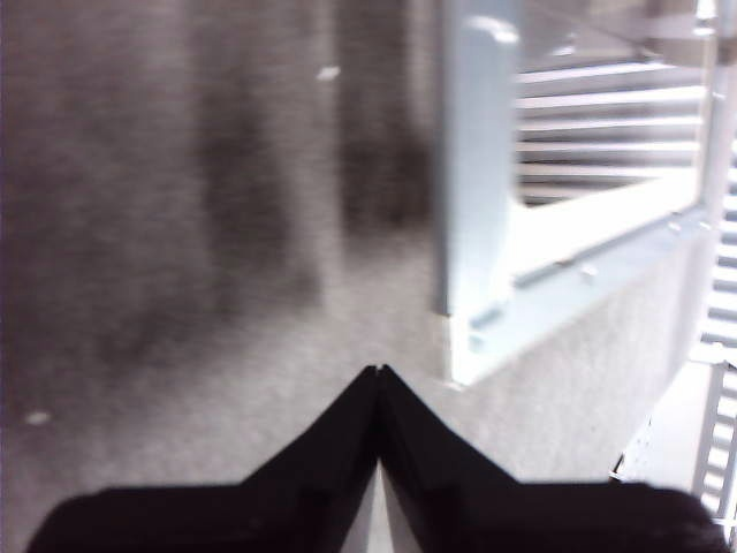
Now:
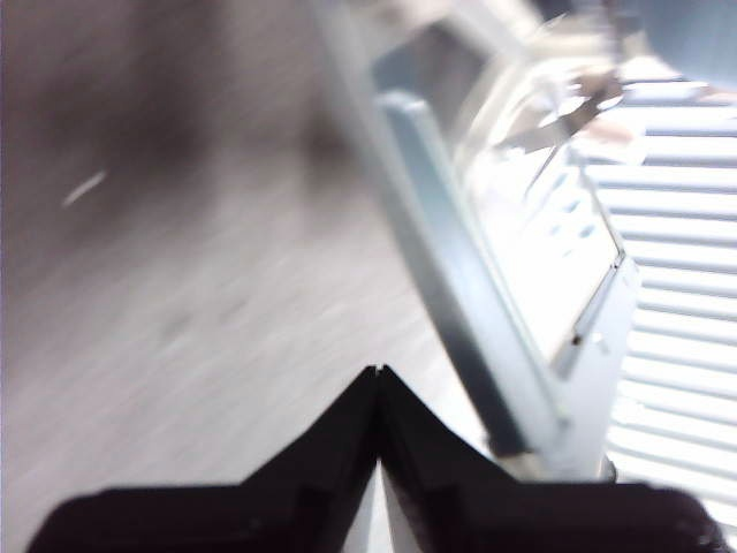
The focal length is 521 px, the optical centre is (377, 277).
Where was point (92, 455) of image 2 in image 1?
[339, 331]
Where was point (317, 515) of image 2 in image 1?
on the gripper
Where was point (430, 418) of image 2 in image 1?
on the gripper
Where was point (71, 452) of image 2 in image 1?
[325, 325]
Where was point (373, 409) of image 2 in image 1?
on the gripper
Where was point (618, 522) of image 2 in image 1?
on the gripper
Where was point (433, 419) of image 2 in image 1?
on the gripper
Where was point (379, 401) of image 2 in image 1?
on the gripper
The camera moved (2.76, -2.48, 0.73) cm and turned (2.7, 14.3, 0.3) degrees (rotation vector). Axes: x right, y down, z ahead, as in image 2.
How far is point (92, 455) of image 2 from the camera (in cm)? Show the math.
Same point in image 1: (339, 331)
Lens distortion: small
Corrected for the turn = (339, 331) rotated by (-2.7, -14.3, -0.3) degrees = (203, 360)
Disparity in x = 203 − 92 = 111 px
Pixels from centre = 203 − 377 = -174 px
Depth = (focal length × move right − pixels from centre × move ahead) / disparity = (521 × 2.76 − (-174) × 0.73) / 111 = (1437.96 − (-127.02)) / 111 = 1564.98 / 111 = 14.1 cm
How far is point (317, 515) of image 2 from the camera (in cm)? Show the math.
Same point in image 1: it moves with the camera, so can't triangulate
Depth by eye ≈ 6.5 cm
